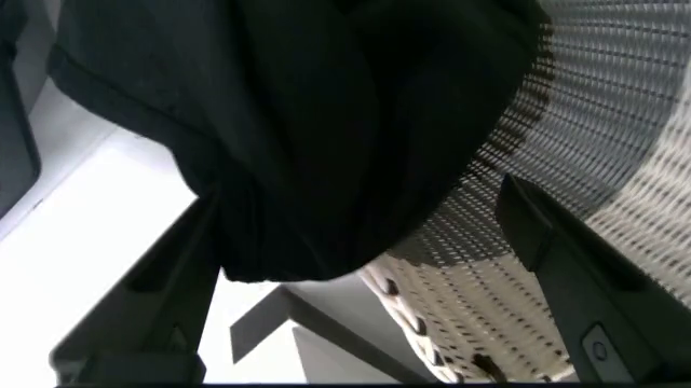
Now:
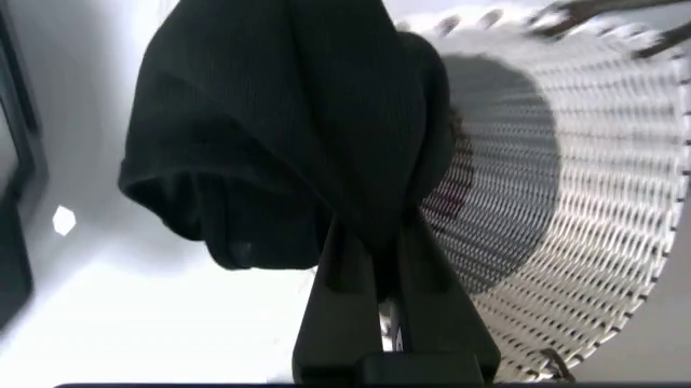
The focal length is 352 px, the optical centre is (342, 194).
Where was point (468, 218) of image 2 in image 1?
[525, 156]
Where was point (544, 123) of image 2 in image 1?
[669, 52]
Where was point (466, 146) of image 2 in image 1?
[547, 68]
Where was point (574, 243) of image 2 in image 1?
[654, 209]
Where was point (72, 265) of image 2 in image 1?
[85, 143]
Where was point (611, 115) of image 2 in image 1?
out of view
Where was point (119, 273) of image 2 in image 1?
[135, 158]
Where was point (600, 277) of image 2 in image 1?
[677, 255]
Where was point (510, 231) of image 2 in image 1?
[574, 180]
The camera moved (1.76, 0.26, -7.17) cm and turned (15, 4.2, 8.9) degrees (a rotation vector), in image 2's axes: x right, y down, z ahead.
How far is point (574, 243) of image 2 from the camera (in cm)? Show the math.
Match in image 1: (654, 209)
Lens distortion: small
Without the rotation = (654, 209) rotated by (-15, -4.2, -8.9) degrees = (624, 254)
Parallax in x = 624 - 574 = 50 px
Pixels from centre = 624 - 342 = 282 px
Depth = (focal length * move right - pixels from centre * move ahead) / parallax = (352 * 1.76 - 282 * (-7.17)) / 50 = (619.52 - (-2021.94)) / 50 = 2641.46 / 50 = 52.8 cm
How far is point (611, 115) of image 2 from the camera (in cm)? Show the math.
Match in image 1: out of view, so can't triangulate
Depth: about 42.5 cm
